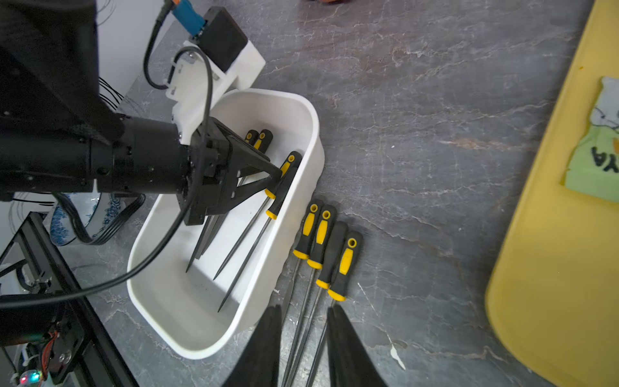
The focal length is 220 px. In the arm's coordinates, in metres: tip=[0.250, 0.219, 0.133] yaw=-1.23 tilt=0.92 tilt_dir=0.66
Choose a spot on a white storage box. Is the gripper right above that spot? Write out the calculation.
White storage box: pixel (177, 299)
Going straight down, the gripper lands at: (355, 302)
Gap right in the image ≈ -0.192 m
Gap up in the image ≈ -0.001 m
Image right, in the arm's axes = (cos(yaw), sin(yaw)) = (cos(-1.23), sin(-1.23)) = (0.334, -0.942)
Image up, in the arm's axes = (-sin(yaw), cos(yaw)) = (0.942, 0.334)
Move = gap right × image right + gap up × image up = -0.192 × (0.334, -0.942) + (-0.001) × (0.942, 0.334) = (-0.065, 0.181) m
Goal = tip + move = (0.250, 0.219) + (-0.065, 0.181) = (0.185, 0.400) m
Distance to move = √((-0.065)² + 0.181²) = 0.192 m
Lined up (within 0.02 m)? 0.192 ≥ 0.02, so no
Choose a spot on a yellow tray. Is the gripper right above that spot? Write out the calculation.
Yellow tray: pixel (553, 288)
Going straight down, the gripper lands at: (355, 302)
Gap right in the image ≈ 0.141 m
Gap up in the image ≈ 0.012 m
Image right, in the arm's axes = (cos(yaw), sin(yaw)) = (cos(-1.23), sin(-1.23)) = (0.334, -0.942)
Image up, in the arm's axes = (-sin(yaw), cos(yaw)) = (0.942, 0.334)
Move = gap right × image right + gap up × image up = 0.141 × (0.334, -0.942) + 0.012 × (0.942, 0.334) = (0.058, -0.129) m
Goal = tip + move = (0.250, 0.219) + (0.058, -0.129) = (0.308, 0.090) m
Distance to move = √(0.058² + (-0.129)²) = 0.141 m
Lined up (within 0.02 m)? 0.141 ≥ 0.02, so no
